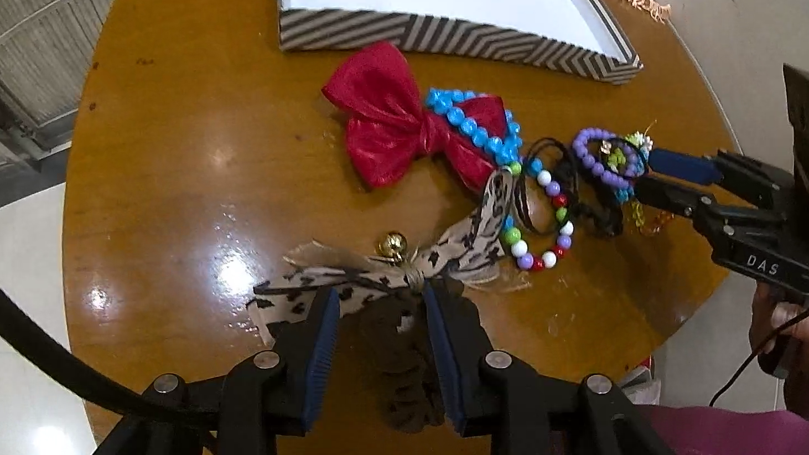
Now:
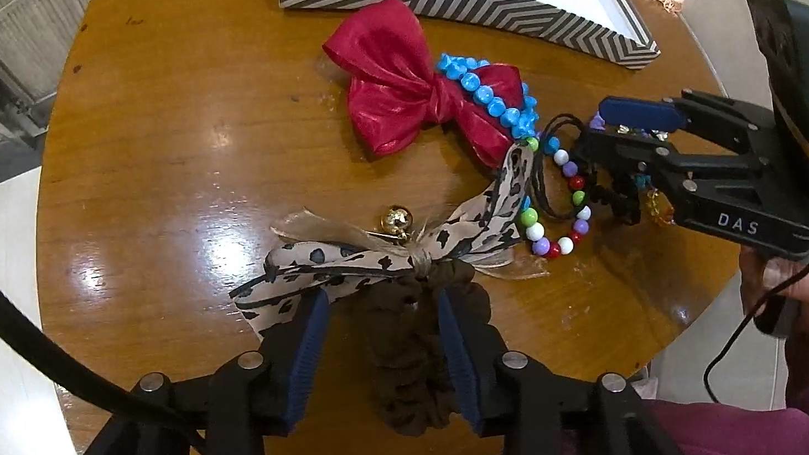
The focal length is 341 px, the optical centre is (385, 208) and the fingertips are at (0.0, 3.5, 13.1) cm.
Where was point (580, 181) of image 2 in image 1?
[563, 199]
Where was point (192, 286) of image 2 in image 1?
[211, 307]
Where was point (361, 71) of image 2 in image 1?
[356, 112]
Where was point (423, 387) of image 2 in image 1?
[420, 390]
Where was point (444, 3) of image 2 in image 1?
[432, 39]
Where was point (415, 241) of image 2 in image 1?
[409, 262]
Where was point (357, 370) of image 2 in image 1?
[361, 377]
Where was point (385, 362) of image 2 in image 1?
[386, 368]
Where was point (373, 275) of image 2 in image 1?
[374, 292]
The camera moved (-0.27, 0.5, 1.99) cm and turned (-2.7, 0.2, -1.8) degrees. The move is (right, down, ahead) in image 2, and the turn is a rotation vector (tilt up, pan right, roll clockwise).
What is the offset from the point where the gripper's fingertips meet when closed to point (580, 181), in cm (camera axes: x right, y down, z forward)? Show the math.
In image 1: (563, 199)
Lens distortion: too large to triangulate
Estimated depth ≈ 17.8 cm
Right of the camera ≈ 11.6 cm
Down from the camera ≈ -1.6 cm
Offset = (right, down, depth) - fingertips = (11.6, -1.6, 17.8) - (0.0, 3.5, 13.1) = (11.6, -5.1, 4.7) cm
Between the fingers? no
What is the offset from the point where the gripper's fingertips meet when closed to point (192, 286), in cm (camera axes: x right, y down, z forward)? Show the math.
In image 1: (211, 307)
Lens distortion: too large to triangulate
Estimated depth ≈ 12.8 cm
Right of the camera ≈ -8.4 cm
Down from the camera ≈ 3.4 cm
Offset = (right, down, depth) - fingertips = (-8.4, 3.4, 12.8) - (0.0, 3.5, 13.1) = (-8.4, -0.1, -0.3) cm
Between the fingers? no
